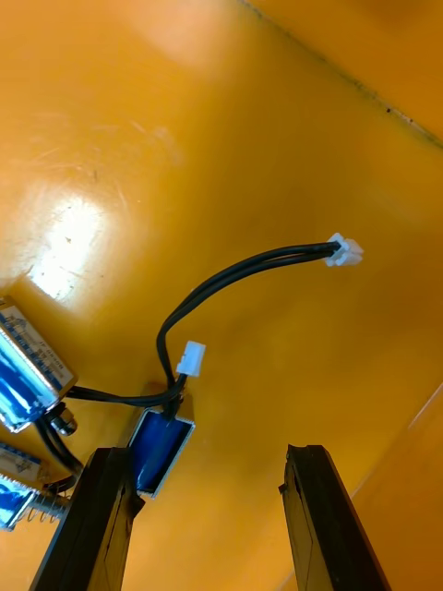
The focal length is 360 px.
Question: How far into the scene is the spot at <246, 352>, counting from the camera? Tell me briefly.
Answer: From the viewpoint of this photo, the spot at <246, 352> is 109 mm away.

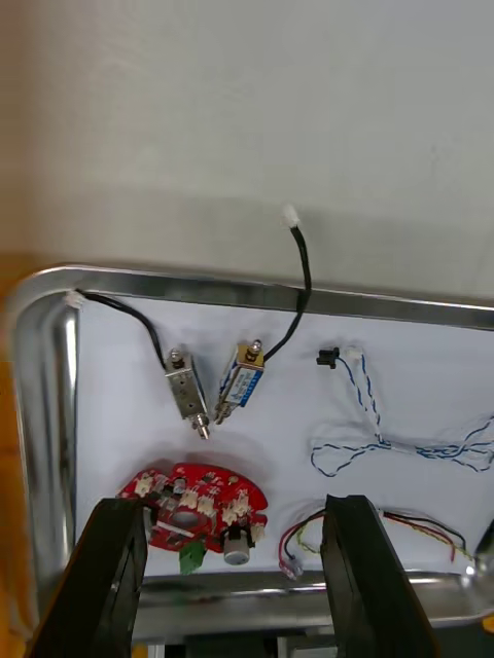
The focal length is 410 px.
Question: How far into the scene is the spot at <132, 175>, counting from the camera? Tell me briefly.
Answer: From the viewpoint of this photo, the spot at <132, 175> is 171 mm away.

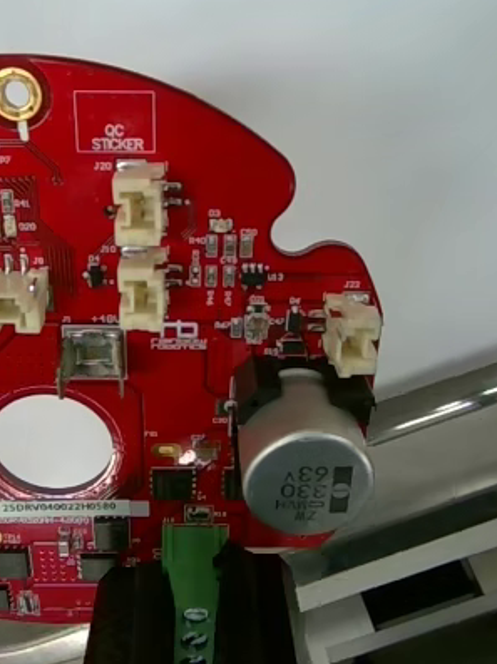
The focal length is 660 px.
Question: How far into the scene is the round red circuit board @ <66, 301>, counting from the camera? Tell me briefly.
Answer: From the viewpoint of this photo, the round red circuit board @ <66, 301> is 89 mm away.

